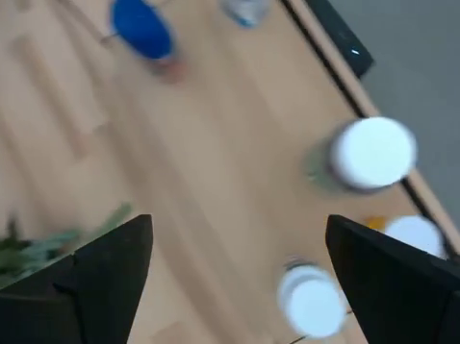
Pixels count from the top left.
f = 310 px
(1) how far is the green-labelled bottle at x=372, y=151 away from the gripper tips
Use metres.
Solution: 0.155 m.
